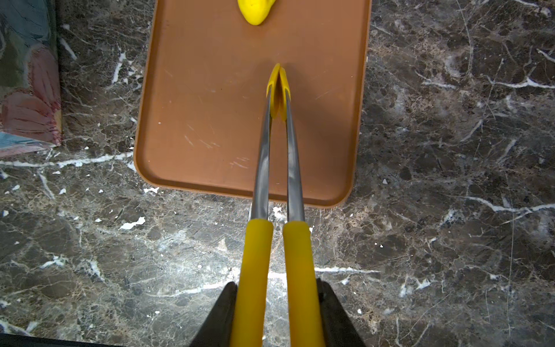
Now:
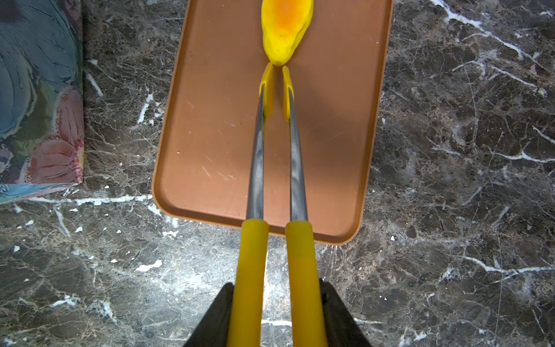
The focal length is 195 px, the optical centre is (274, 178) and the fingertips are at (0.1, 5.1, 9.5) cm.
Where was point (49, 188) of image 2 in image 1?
[25, 144]
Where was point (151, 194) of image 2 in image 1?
[131, 154]
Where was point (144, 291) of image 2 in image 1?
[129, 249]
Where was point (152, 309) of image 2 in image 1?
[138, 266]
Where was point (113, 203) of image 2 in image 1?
[93, 163]
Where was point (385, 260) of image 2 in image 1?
[378, 205]
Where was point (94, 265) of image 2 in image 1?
[79, 225]
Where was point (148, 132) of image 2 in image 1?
[123, 91]
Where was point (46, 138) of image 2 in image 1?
[17, 89]
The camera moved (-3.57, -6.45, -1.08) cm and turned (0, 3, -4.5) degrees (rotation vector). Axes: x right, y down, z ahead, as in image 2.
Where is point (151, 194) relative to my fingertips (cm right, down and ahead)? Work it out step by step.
Same point in image 1: (131, 154)
Lens distortion: small
Corrected for the turn = (131, 154) rotated by (0, -3, 4.5) degrees = (117, 141)
Shift in y = 141 - 194 = -53 px
Pixels from centre = 141 - 178 = -37 px
Depth = (focal length · move down - pixels from centre · move ahead) / shift = (195 · (-6.45) - (-37) · (-1.08)) / (-53) = (-1257.75 - 39.96) / (-53) = -1297.71 / (-53) = 24.5 cm
Right of the camera ≈ -15.5 cm
Down from the camera ≈ 1.8 cm
From the fingertips = (right, down, depth) - fingertips = (-15.5, 1.8, 24.5) - (0.1, 5.1, 9.5) = (-15.6, -3.3, 15.0) cm
Between the fingers? no
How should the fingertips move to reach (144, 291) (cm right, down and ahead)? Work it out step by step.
Same point in image 1: (129, 249)
Lens distortion: small
Corrected for the turn = (129, 249) rotated by (0, -3, 4.5) degrees = (107, 240)
Shift in y = 240 - 291 = -51 px
Pixels from centre = 240 - 178 = 62 px
Depth = (focal length · move down - pixels from centre · move ahead) / shift = (195 · (-6.45) - 62 · (-1.08)) / (-51) = (-1257.75 - (-66.96)) / (-51) = -1190.79 / (-51) = 23.3 cm
Right of the camera ≈ -15.7 cm
Down from the camera ≈ 12.6 cm
From the fingertips = (right, down, depth) - fingertips = (-15.7, 12.6, 23.3) - (0.1, 5.1, 9.5) = (-15.8, 7.5, 13.8) cm
Between the fingers? no
